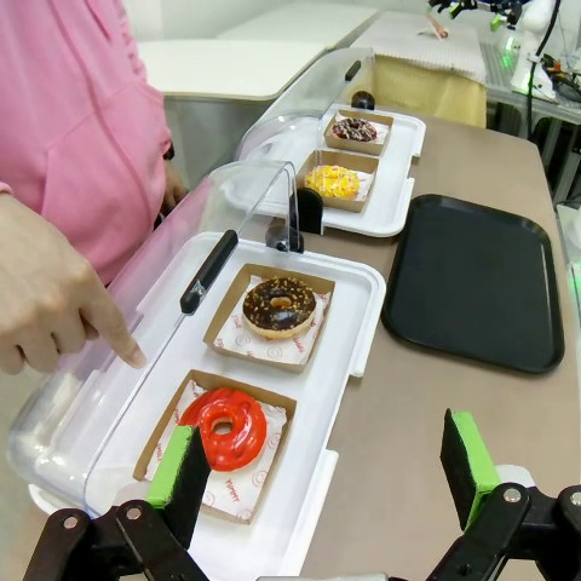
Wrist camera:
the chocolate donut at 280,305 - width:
4 inches
